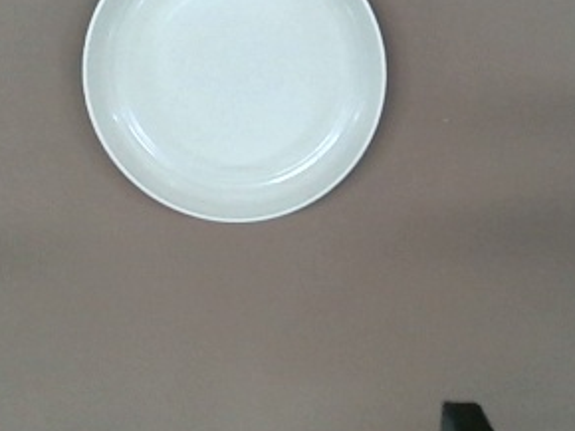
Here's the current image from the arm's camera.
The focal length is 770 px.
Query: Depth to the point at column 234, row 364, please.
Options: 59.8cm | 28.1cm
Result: 59.8cm
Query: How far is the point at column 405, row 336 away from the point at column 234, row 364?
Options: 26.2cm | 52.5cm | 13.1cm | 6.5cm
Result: 13.1cm
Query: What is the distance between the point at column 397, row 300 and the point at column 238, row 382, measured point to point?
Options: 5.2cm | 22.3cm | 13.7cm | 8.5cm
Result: 13.7cm
